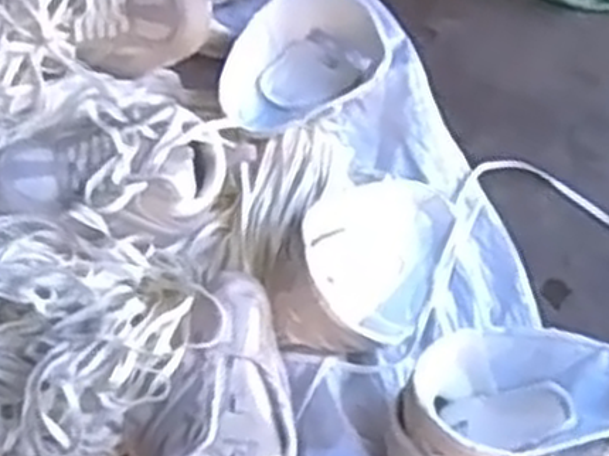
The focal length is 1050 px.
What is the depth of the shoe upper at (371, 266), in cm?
103.7
